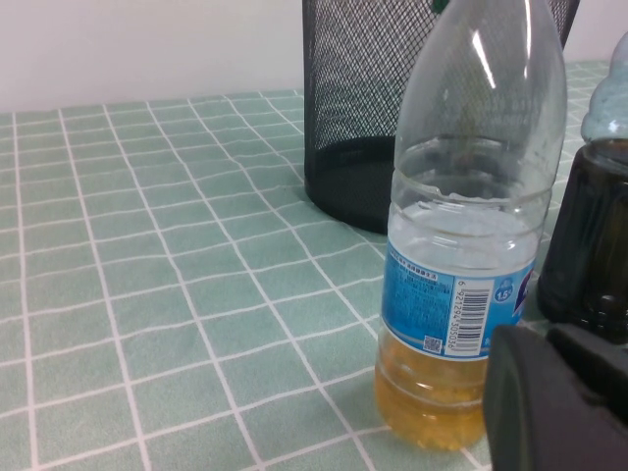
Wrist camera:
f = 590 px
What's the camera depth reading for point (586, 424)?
Maybe 74 millimeters.
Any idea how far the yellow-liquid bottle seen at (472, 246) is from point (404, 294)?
About 36 millimeters, straight-line.
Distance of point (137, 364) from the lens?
Its depth is about 333 millimeters.
